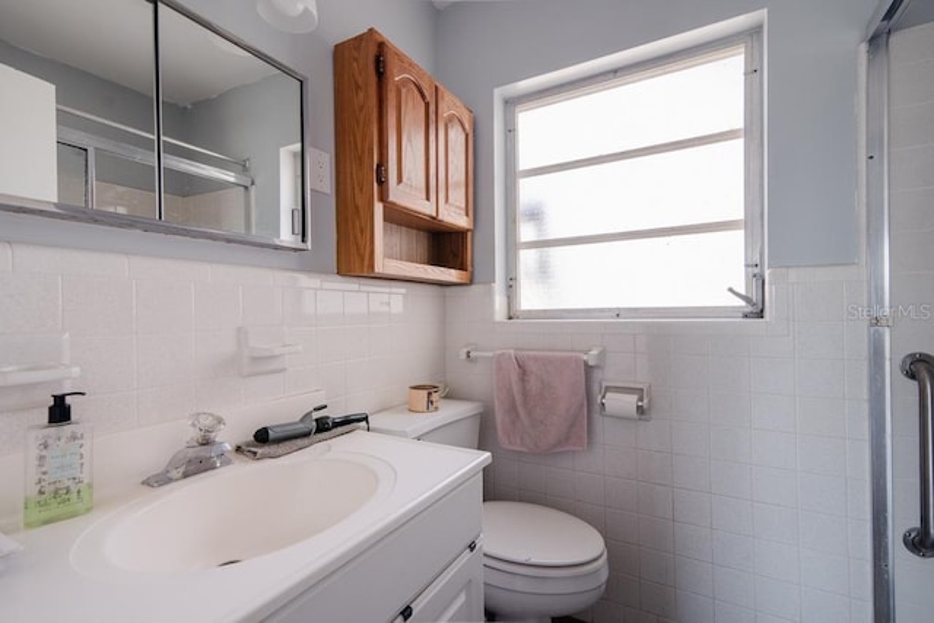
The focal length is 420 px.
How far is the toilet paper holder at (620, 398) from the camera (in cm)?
143.8
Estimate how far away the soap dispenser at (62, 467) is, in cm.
67.4
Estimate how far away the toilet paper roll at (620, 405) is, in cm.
140.1
